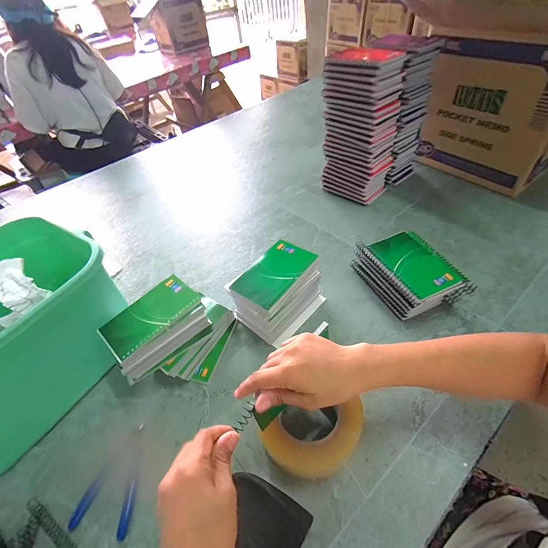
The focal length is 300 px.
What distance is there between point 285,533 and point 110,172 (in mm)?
1161

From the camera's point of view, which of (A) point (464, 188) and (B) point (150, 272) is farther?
(A) point (464, 188)

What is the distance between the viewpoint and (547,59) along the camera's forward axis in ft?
1.716

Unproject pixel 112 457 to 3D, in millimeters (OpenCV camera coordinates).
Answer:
(-220, 251, 409)

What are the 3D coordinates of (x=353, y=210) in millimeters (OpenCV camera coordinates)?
(187, -149, 706)

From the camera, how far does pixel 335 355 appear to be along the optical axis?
0.987ft

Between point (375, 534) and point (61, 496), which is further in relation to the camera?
point (61, 496)

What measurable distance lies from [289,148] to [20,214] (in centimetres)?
86.5

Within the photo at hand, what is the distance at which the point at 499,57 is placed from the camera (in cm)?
56.5

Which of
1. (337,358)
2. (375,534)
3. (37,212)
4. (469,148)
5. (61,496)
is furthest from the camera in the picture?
(37,212)

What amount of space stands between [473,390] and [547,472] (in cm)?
116.6

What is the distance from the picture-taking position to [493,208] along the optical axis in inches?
26.31

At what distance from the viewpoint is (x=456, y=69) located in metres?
0.629

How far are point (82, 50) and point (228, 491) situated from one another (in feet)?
6.354

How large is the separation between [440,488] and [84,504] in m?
0.437

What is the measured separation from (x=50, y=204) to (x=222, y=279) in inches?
29.43

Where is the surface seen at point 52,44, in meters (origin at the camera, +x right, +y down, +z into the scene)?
(-0.984, -1.020, 1.328)

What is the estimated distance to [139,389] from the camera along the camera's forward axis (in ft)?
1.528

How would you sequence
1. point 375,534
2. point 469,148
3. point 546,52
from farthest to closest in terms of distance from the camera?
point 469,148 → point 546,52 → point 375,534

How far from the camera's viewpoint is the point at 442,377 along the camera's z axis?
0.991 feet

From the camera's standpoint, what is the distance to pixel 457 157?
739mm

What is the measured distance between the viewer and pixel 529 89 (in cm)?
57.3
